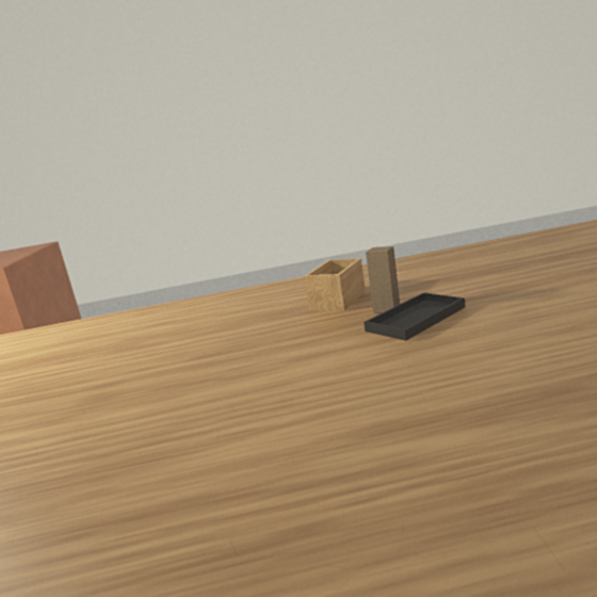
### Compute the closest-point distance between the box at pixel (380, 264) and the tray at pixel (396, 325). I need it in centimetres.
0.5

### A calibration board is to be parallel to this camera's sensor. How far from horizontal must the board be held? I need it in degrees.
73

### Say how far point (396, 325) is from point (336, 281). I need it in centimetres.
10.5

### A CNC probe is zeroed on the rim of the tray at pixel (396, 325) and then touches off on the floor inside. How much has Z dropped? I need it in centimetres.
0.8

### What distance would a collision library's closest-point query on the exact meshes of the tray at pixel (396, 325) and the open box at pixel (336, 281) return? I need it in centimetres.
6.9

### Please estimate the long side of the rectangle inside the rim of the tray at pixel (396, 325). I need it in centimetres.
9.8

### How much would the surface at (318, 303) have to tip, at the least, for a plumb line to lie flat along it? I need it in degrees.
0

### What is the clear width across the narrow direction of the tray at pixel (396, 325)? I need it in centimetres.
4.8

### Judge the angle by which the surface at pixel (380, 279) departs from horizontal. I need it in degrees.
90

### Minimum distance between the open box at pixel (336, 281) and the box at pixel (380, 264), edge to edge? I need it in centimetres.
4.0

